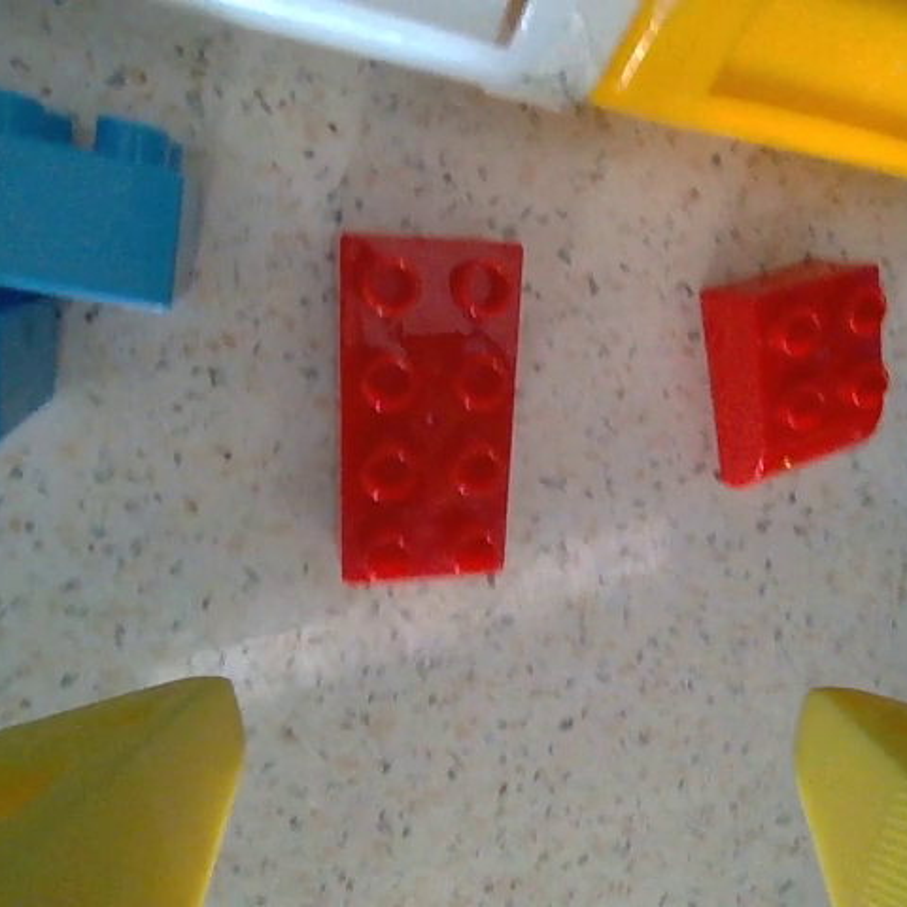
Checking the long red brick at pixel (433, 431) against the short red brick at pixel (794, 371), the farther from the camera turns out to be the short red brick.
Side to side, the width of the long red brick at pixel (433, 431) is about 3 cm.
The real-world distance between the short red brick at pixel (794, 371) and the long red brick at pixel (433, 431) is approximately 8 cm.
The image puts the white bin at pixel (452, 38) at a depth of 10 cm.
In real life, the long red brick at pixel (433, 431) is about 6 cm long.
